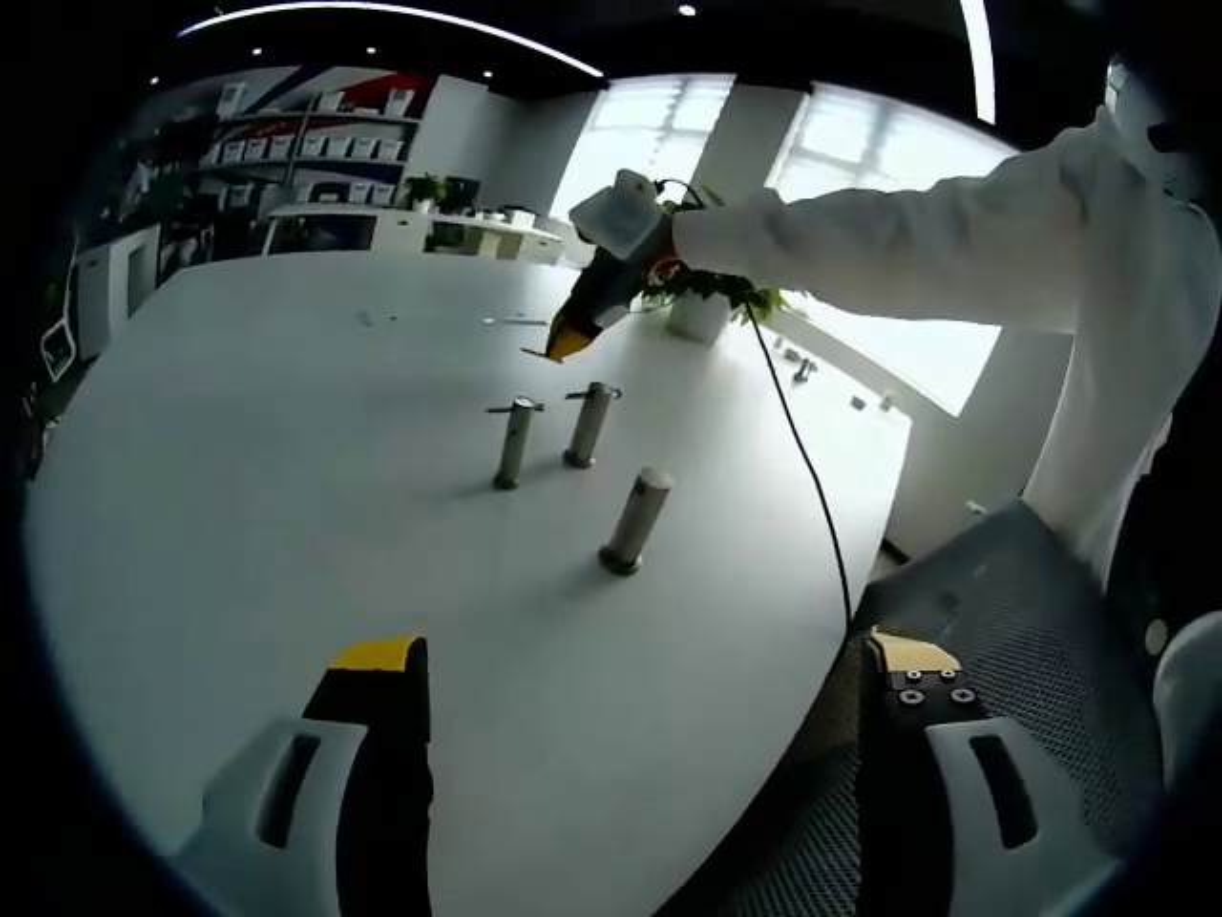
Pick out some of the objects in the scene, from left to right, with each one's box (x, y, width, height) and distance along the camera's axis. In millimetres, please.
- potted green plant: [403, 174, 46, 38], 2397 mm
- metal pin: [487, 397, 57, 94], 237 mm
- metal pin: [563, 382, 59, 88], 290 mm
- metal cylinder: [600, 466, 74, 109], 238 mm
- potted green plant: [643, 187, 142, 159], 847 mm

